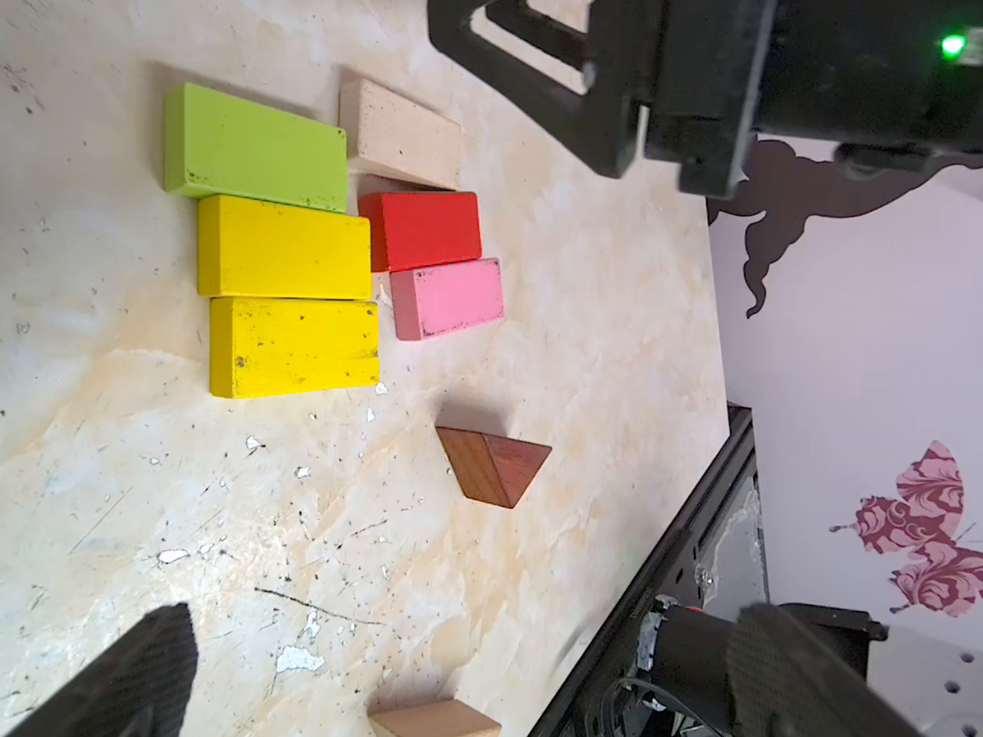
(1) What's the green block @ 241,149's width?
Solution: A gripper closing on the green block @ 241,149 needs an opening of about 2.9 centimeters.
(2) Longest visible extent of the green block @ 241,149?
Solution: The overall length of the green block @ 241,149 works out to 6.0 centimeters.
(3) How big is the short yellow block @ 270,248 along its longest side?
Solution: Measured along its longest side, the short yellow block @ 270,248 is about 6.1 centimeters.
(4) Along the viewing direction, how far away is the green block @ 241,149?
Solution: In this image, the depth of the green block @ 241,149 is roughly 18.2 centimeters.
